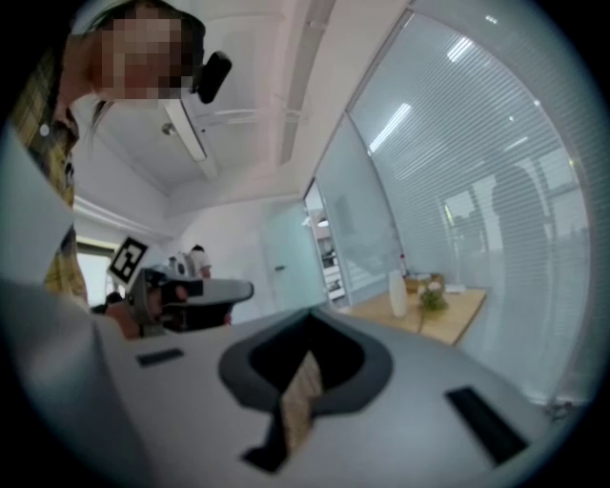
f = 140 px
camera-to-flowers at x=431, y=298 distance:
0.49 m
depth of pixel x=301, y=238:
2.93 m
distance camera to pixel x=232, y=275:
2.49 m
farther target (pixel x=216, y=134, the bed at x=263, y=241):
Bed not visible
